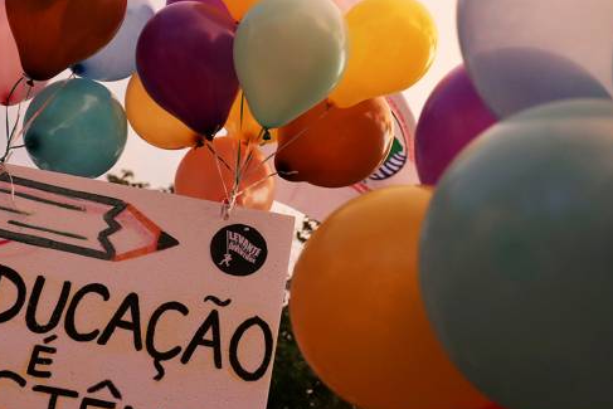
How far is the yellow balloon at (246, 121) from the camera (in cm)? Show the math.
Endpoints: (236, 95), (270, 142)
Actual size ≈ 24.4 cm
Size in the image = √((270 − 236)² + (142 − 95)²) = 58 px
Focal length ≈ 710 px
Distance = focal length × actual size / size in the image = 710 × 24.4 / 58 = 298.7 cm
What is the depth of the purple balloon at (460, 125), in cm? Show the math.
Endpoints: (488, 107), (419, 179)
Actual size ≈ 26.9 cm
Size in the image = √((488 − 419)² + (179 − 107)²) = 100 px
Distance = focal length × actual size / size in the image = 710 × 26.9 / 100 = 191.0 cm
